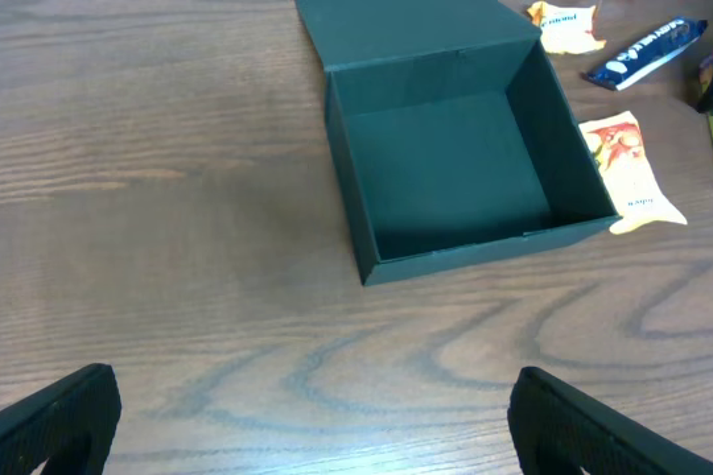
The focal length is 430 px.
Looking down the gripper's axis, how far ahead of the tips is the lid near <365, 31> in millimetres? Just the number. 387
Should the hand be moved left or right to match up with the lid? right
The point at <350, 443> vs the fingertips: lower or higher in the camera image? lower
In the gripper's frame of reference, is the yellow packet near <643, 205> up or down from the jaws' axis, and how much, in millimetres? down 71
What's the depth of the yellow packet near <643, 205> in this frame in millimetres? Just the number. 387
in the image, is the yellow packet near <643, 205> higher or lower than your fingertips higher
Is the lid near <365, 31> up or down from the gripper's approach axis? up
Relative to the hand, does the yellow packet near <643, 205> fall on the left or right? right
